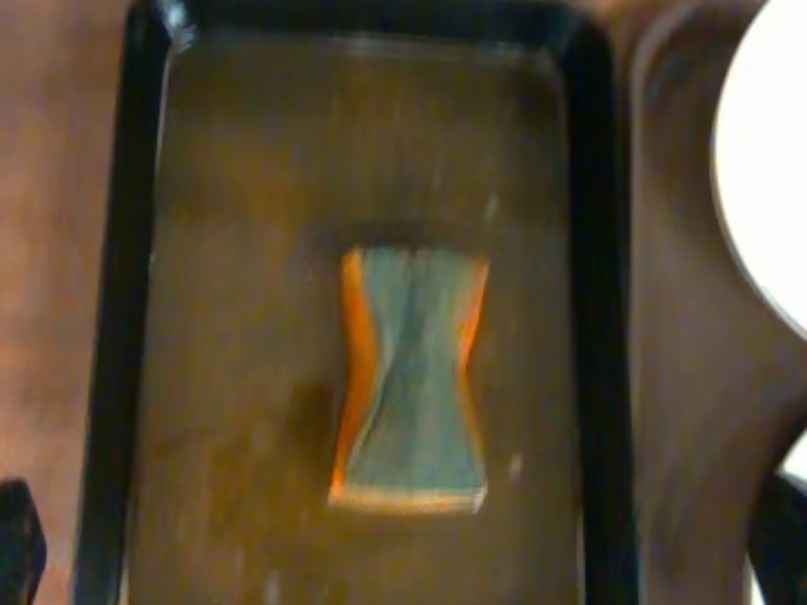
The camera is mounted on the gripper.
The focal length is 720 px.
How far should you strafe to line up with the black tray at (200, 12) in centimeters? Answer in a sentence. Answer: The left/right gap between the gripper fingers and the black tray at (200, 12) measures 8.2 cm left.
need the TCP aimed at the black tray at (200, 12), camera frame up or down? Answer in a sentence. Answer: In the camera picture, the jaws need to travel toward the black tray at (200, 12) by going up.
If the hand keeps moving straight where it points, how far until the fingertips are level with the black tray at (200, 12) in centimeters? Answer in a sentence. Answer: The black tray at (200, 12) lies ahead of the gripper tips, along the gripper axis, by 24.0 cm.
